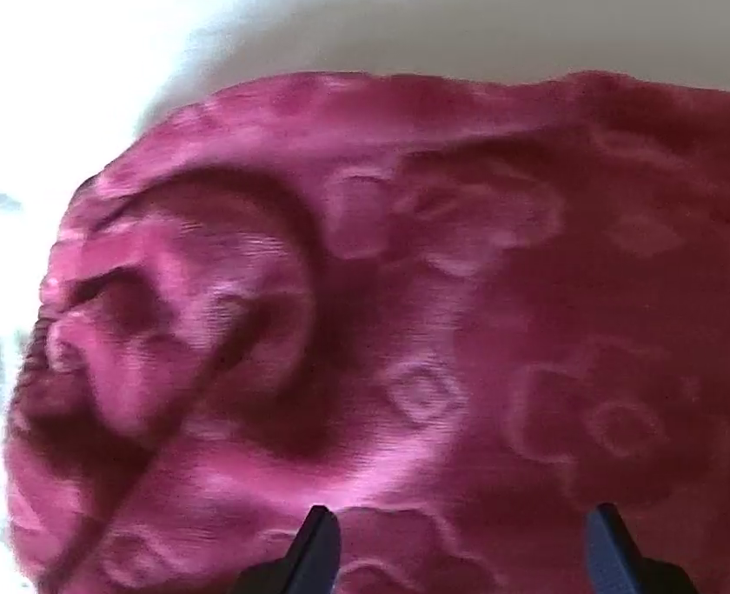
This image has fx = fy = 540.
The camera sees point (446, 205) at a depth of 21.7 centimeters.
The camera sees point (26, 539) at a depth of 16.7 centimeters.
The camera sees point (705, 450) at a depth of 18.6 centimeters.
The camera sees point (482, 218) at a depth of 21.1 centimeters.
The camera sees point (149, 254) at a depth of 19.7 centimeters.
The camera sees point (261, 99) at a depth of 21.0 centimeters.
Relative to the camera, point (508, 528) sits at a depth of 18.9 centimeters.
Straight-line distance, point (508, 528) to point (26, 539): 19.7 centimeters.
